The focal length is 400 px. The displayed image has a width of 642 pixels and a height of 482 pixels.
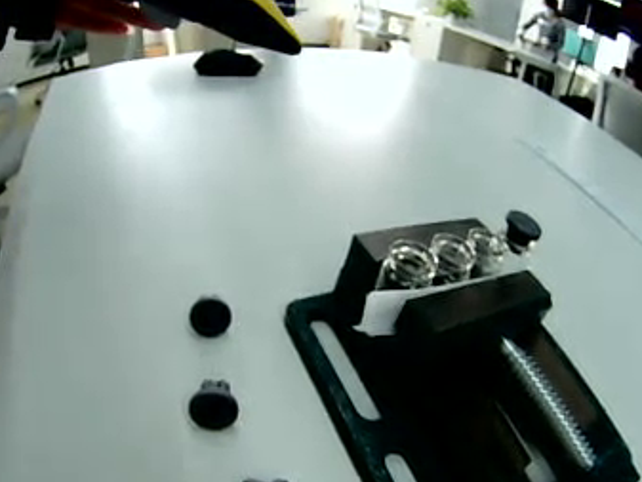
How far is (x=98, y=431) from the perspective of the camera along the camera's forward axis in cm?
12.6

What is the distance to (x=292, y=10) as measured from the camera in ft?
2.782

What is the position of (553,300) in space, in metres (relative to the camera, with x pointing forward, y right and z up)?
(0.240, 0.158, -0.031)

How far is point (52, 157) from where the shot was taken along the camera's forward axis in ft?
0.988

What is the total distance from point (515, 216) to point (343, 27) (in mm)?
5024

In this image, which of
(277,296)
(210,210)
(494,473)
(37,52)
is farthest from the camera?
(37,52)

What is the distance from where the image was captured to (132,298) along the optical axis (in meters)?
0.185

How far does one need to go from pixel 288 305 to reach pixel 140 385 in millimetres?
78

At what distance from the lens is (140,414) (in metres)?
0.136

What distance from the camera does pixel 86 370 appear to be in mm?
147

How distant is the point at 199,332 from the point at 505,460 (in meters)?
0.138

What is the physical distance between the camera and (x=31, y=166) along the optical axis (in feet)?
0.943

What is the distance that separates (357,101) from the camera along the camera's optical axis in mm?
489

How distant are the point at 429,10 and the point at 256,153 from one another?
4666 mm

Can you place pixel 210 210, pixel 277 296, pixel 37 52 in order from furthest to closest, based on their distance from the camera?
pixel 37 52 > pixel 210 210 > pixel 277 296

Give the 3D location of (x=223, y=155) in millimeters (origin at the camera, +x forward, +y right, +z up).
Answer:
(319, -76, 72)

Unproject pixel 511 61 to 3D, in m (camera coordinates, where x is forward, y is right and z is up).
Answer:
(3.642, 2.032, 1.947)

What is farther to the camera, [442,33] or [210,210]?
[442,33]

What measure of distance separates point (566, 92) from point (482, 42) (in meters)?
0.963

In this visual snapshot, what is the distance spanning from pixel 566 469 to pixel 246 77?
0.555 metres

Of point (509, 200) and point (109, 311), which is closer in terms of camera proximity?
point (109, 311)

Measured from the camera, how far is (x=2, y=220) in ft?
3.923

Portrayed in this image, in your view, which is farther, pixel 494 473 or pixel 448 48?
pixel 448 48
